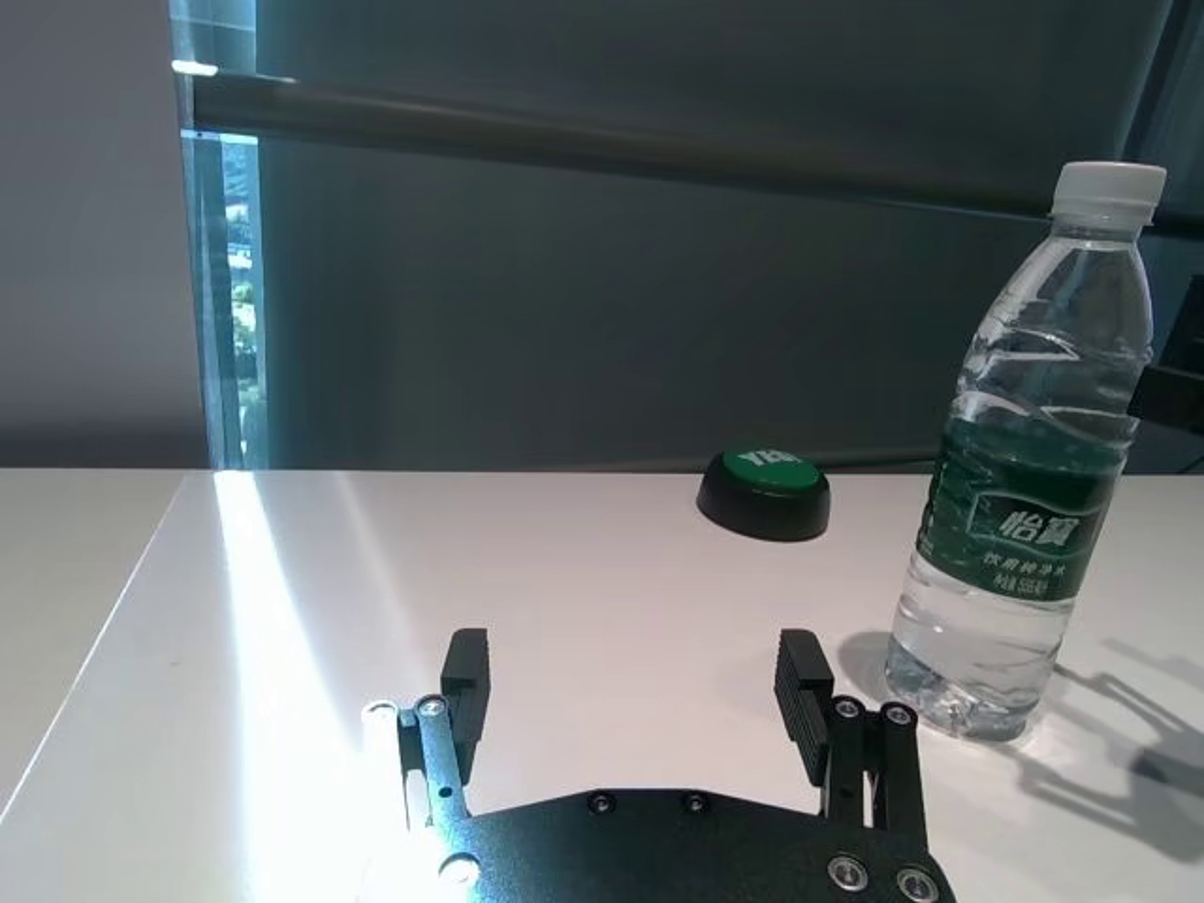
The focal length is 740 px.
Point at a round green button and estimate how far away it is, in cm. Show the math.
Pixel: (764, 490)
Edges: (701, 489), (830, 501)
Span in pixels = sqrt((830 - 701)^2 + (501 - 489)^2) = 130 px
True span ≈ 8.3 cm
Depth = focal length * true span / span in pixels = 740 * 8.3 / 130 = 47.2 cm
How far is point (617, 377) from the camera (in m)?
1.080
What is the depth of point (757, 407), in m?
1.191
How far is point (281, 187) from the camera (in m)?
0.843
